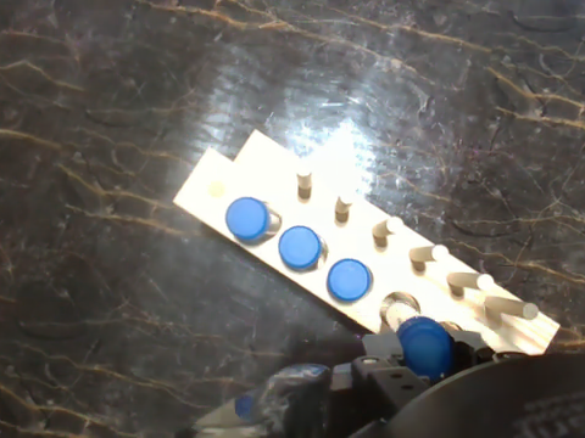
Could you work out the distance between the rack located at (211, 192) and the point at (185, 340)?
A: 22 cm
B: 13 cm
B
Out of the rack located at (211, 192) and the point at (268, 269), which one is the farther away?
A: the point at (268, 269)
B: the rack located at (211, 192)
A
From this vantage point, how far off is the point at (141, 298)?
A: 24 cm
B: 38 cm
B
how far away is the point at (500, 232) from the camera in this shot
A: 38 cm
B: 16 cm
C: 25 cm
A
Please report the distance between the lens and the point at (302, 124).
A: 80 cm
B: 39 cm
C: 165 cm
B
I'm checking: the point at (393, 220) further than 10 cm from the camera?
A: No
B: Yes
B
